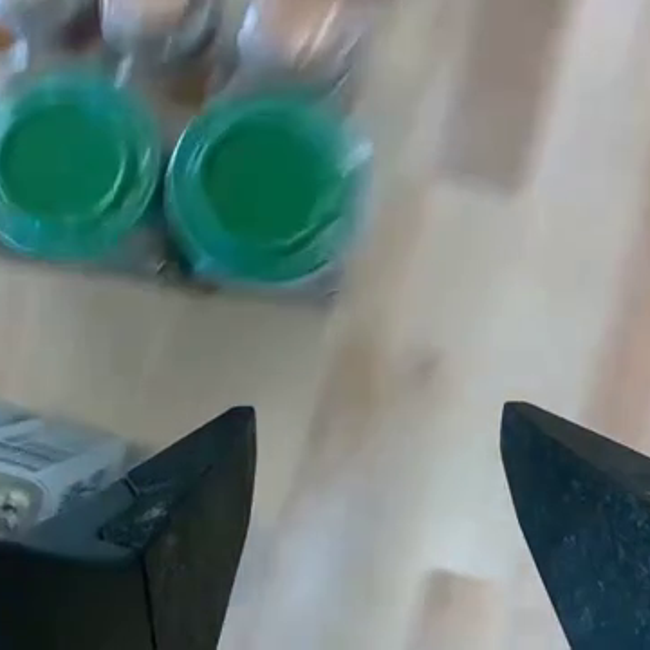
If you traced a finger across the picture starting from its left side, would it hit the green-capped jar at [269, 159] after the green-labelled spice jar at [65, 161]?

yes

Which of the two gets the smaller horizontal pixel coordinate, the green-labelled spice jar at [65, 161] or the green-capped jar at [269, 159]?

the green-labelled spice jar

